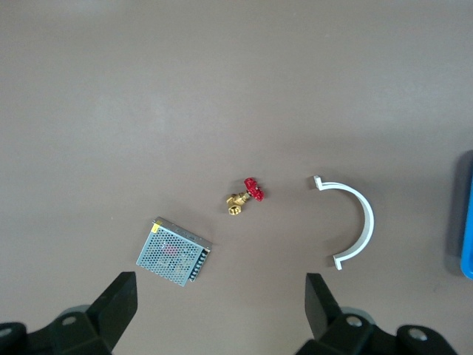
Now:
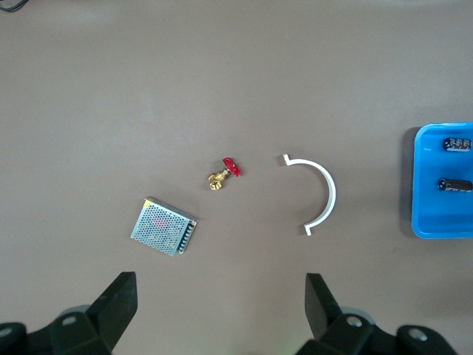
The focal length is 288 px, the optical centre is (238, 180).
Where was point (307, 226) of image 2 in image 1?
[337, 259]
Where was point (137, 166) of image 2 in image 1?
[144, 183]
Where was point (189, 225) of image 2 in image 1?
[203, 252]
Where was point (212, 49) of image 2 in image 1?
[236, 49]
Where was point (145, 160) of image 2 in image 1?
[154, 176]
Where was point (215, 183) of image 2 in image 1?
[234, 208]
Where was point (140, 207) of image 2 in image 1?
[148, 230]
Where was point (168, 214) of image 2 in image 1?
[180, 240]
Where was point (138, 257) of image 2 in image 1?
[144, 283]
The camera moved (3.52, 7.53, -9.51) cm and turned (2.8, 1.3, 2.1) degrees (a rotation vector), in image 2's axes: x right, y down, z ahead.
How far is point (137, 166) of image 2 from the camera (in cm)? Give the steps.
Same point in image 1: (144, 183)
Lens distortion: small
With the camera's turn undone = (144, 183) rotated by (-2.8, -1.3, -2.1) degrees = (137, 201)
Shift in y = 201 − 166 = 35 px
Pixels from centre = 201 − 180 = 21 px
Depth = (focal length × move down − pixels from centre × move ahead) ÷ shift = (288 × 7.53 − 21 × (-9.51)) ÷ 35 = (2168.64 − (-199.71)) ÷ 35 = 2368.35 ÷ 35 = 67.7 cm
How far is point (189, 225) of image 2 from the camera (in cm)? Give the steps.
Same point in image 1: (203, 252)
Lens distortion: small
With the camera's turn undone = (203, 252) rotated by (-2.8, -1.3, -2.1) degrees = (199, 269)
Shift in y = 269 − 225 = 44 px
Pixels from centre = 269 − 180 = 89 px
Depth = (focal length × move down − pixels from centre × move ahead) ÷ shift = (288 × 7.53 − 89 × (-9.51)) ÷ 44 = (2168.64 − (-846.39)) ÷ 44 = 3015.03 ÷ 44 = 68.5 cm
